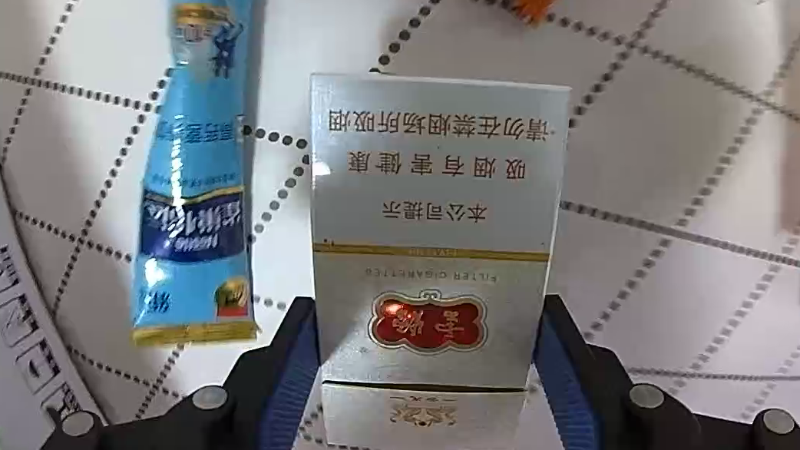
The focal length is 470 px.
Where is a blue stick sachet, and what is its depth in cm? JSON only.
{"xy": [203, 90], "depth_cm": 10.9}
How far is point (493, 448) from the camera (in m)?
0.118
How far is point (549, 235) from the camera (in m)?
0.098
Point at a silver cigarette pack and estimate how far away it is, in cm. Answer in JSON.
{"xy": [433, 228], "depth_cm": 9.8}
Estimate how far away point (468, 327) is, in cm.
10.4
